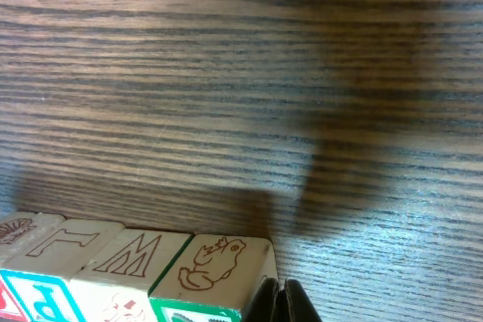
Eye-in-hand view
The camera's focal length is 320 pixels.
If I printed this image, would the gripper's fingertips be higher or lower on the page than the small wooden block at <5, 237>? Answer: lower
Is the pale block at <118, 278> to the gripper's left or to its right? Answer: left
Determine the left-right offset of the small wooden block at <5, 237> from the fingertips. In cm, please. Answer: left: 10.5 centimetres
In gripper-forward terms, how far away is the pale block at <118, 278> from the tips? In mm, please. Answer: ~6 millimetres
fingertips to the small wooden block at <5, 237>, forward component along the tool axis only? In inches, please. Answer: ~1.2 inches
